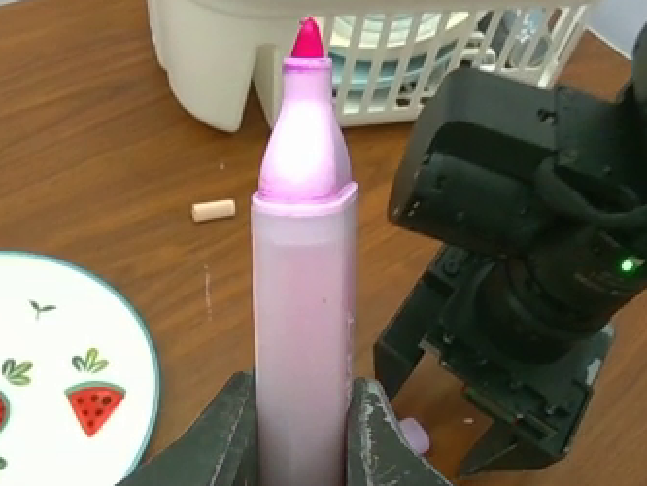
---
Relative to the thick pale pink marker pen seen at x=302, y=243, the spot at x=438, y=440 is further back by 14.2 inches.
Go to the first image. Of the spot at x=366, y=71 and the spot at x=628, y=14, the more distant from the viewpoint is the spot at x=628, y=14.
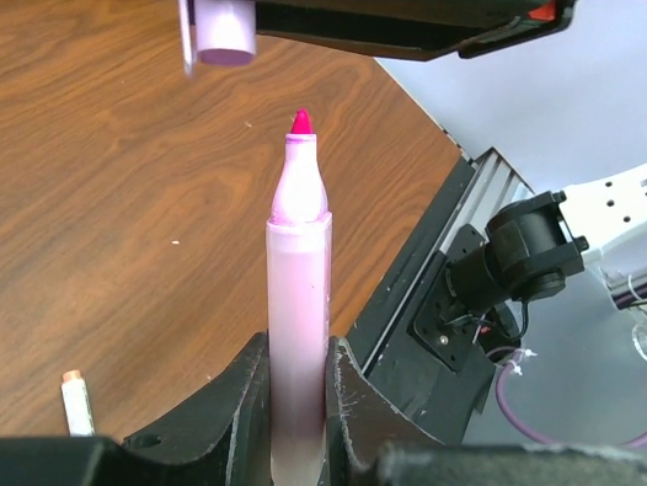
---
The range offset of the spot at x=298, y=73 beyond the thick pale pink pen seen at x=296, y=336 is 18.0 inches.
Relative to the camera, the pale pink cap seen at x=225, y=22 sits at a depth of 4.3 inches.
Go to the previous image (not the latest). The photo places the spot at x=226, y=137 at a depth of 24.3 inches.
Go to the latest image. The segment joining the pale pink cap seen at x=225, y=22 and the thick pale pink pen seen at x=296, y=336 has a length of 2.9 inches.
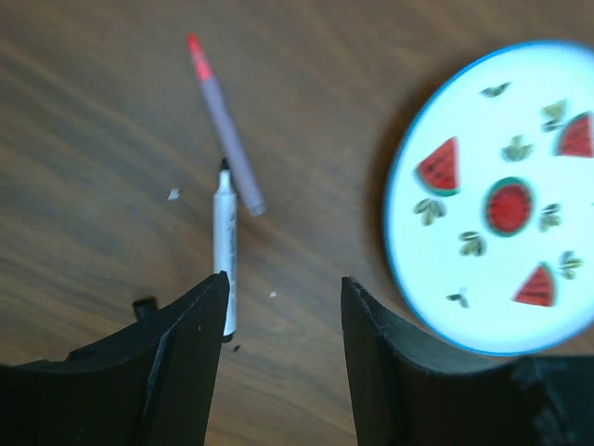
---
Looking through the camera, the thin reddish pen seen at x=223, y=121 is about 8.0 inches away.
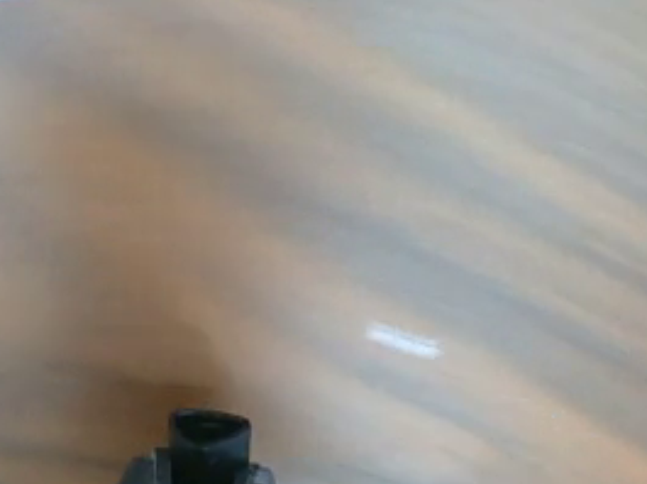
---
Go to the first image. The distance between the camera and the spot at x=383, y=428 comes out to 4.4 inches.
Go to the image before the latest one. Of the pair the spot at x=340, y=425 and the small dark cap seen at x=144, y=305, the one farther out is the spot at x=340, y=425.
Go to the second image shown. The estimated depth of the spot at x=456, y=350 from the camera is 19.2 inches.
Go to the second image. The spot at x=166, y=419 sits 3.3 inches from the camera.
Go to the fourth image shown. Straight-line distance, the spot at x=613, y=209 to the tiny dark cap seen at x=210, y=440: 3.1 inches.
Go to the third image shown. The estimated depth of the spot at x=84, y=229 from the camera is 8.2 inches.
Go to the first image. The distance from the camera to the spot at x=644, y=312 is 22.1 inches.
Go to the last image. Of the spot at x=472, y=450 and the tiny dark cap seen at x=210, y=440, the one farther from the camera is the spot at x=472, y=450.
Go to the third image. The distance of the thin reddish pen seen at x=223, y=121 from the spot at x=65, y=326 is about 6.1 inches.
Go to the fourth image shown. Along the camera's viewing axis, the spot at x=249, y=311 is 6.2 inches out.
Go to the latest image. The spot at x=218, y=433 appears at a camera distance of 5.5 inches.
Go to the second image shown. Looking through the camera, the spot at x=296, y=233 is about 4.2 inches away.
